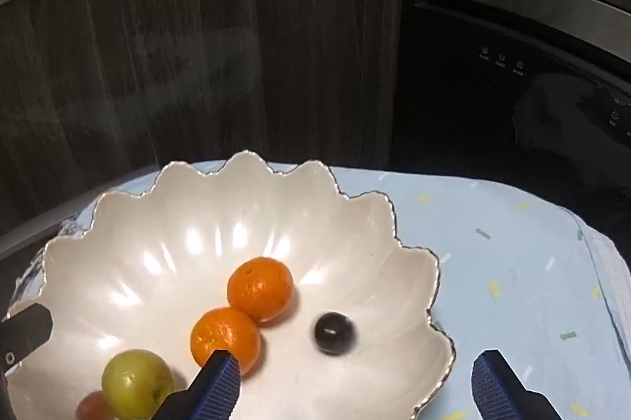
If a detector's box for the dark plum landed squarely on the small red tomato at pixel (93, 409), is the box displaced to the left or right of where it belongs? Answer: left
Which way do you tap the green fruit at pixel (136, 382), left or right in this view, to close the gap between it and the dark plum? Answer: right
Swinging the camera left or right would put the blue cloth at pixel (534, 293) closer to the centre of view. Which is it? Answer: right
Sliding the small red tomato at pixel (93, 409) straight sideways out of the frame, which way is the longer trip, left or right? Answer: right
